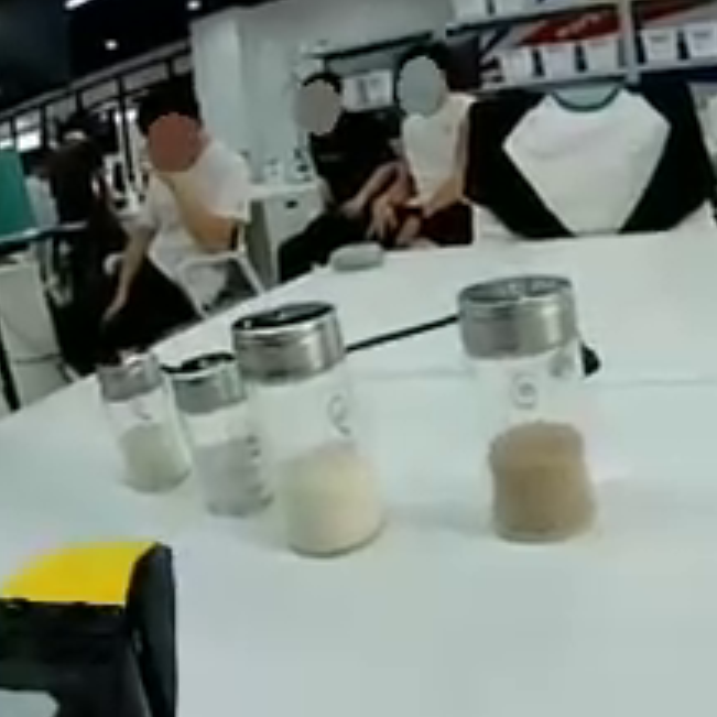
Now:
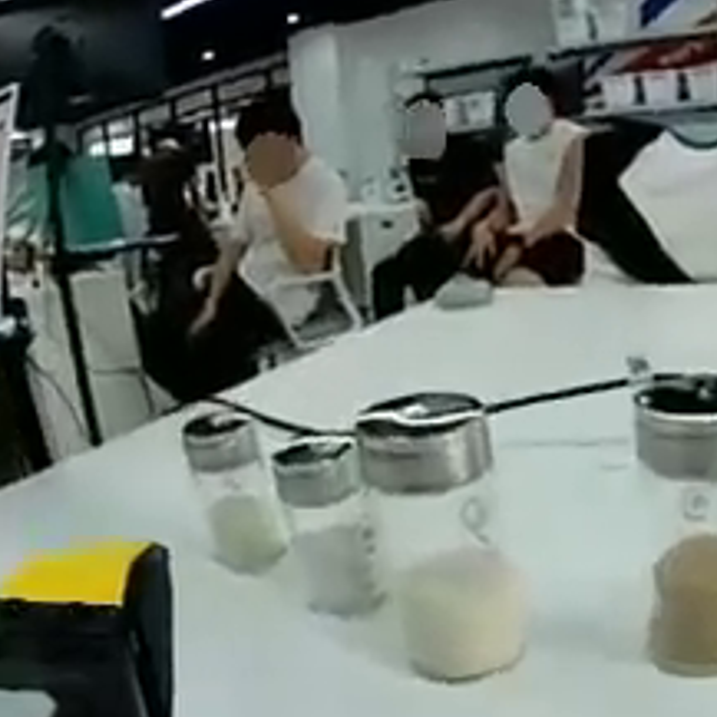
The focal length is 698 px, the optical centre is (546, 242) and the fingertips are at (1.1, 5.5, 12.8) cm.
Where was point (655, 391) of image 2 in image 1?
[478, 288]
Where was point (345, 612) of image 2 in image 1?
[239, 513]
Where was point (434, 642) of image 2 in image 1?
[306, 523]
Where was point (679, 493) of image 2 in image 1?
[507, 382]
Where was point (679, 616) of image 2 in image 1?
[510, 490]
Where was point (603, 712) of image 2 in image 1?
[451, 575]
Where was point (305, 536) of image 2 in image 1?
[202, 451]
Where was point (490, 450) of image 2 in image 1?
[343, 342]
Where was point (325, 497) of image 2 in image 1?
[213, 403]
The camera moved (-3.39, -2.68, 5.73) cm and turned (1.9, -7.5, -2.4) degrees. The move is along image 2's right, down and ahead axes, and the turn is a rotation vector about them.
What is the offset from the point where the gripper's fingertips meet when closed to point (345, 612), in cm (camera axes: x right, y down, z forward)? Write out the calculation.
Same point in image 1: (239, 513)
Lens distortion: too large to triangulate
Estimated depth: about 30.8 cm
Right of the camera: about -10.2 cm
Down from the camera: about 18.9 cm
From the fingertips = (right, down, depth) - fingertips = (-10.2, 18.9, 30.8) - (1.1, 5.5, 12.8) = (-11.3, 13.4, 18.0) cm
Between the fingers? no
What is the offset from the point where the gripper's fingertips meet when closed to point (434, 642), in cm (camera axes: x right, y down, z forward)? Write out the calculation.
Same point in image 1: (306, 523)
Lens distortion: too large to triangulate
Estimated depth: about 25.6 cm
Right of the camera: about -4.7 cm
Down from the camera: about 16.9 cm
From the fingertips = (right, down, depth) - fingertips = (-4.7, 16.9, 25.6) - (1.1, 5.5, 12.8) = (-5.8, 11.4, 12.8) cm
Between the fingers? no
